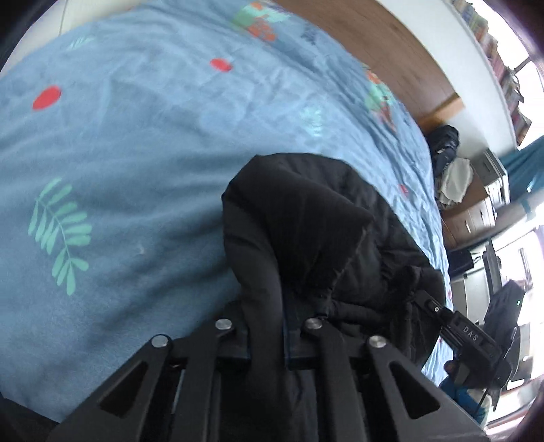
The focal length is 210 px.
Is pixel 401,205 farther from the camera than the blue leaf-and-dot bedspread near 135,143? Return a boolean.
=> true
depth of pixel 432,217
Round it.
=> 0.58 m
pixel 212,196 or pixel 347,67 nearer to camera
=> pixel 212,196
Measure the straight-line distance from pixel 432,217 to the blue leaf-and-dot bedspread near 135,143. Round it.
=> 0.83 m
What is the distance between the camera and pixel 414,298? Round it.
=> 0.18 m
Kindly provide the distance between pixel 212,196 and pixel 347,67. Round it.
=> 0.79 m
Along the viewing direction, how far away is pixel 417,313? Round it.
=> 0.18 m
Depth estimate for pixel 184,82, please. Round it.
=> 0.22 m
